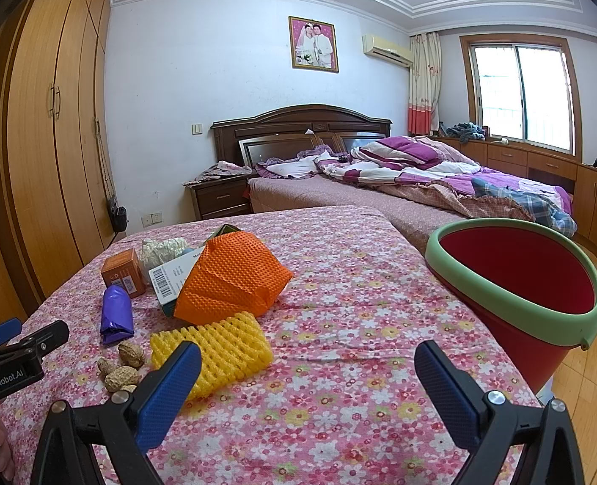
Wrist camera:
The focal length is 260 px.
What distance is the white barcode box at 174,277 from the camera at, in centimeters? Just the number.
21.7

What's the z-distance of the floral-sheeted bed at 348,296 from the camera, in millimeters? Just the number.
220

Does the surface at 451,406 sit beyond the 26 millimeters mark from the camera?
Yes.

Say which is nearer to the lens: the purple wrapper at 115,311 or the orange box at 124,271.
purple wrapper

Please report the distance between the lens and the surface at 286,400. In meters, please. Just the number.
0.129

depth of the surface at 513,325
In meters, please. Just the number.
0.142

